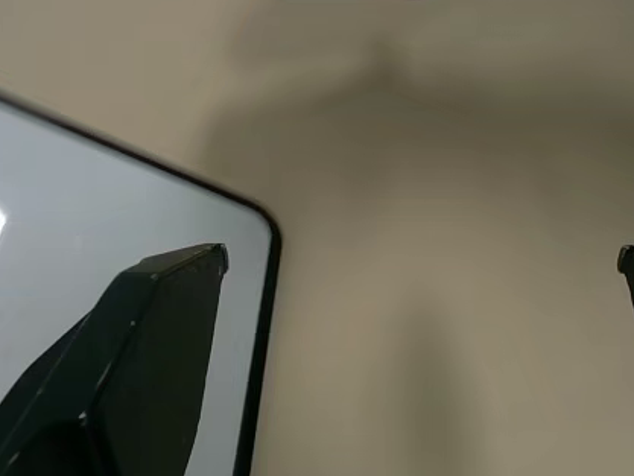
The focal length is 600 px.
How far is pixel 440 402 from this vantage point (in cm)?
18.8

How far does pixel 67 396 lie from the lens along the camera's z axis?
6.3 centimetres

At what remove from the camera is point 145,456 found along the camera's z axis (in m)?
0.072

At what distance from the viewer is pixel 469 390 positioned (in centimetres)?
18.7

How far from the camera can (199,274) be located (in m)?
0.094

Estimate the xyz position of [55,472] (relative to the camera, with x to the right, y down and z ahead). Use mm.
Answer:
(-25, 23, 62)

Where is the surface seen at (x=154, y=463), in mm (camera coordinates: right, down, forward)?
(-19, 27, 74)

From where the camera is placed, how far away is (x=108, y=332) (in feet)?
0.229

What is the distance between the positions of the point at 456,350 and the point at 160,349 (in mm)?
140

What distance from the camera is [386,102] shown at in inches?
11.10

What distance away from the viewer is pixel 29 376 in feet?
0.219

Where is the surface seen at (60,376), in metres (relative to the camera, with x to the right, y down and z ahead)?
(-0.026, 0.014, 0.065)

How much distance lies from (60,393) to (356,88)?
24.9 cm

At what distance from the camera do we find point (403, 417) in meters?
0.188

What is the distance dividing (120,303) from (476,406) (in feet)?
0.453
